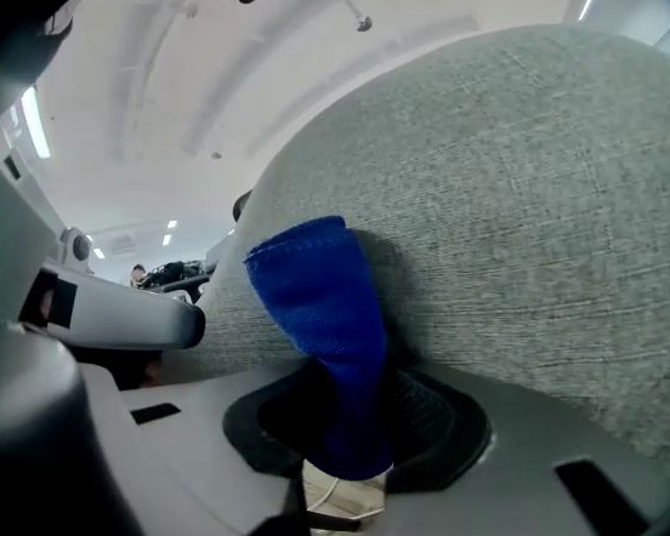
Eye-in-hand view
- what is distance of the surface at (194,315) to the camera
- Estimated at 8 centimeters.
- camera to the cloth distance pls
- Maybe 9 centimeters.
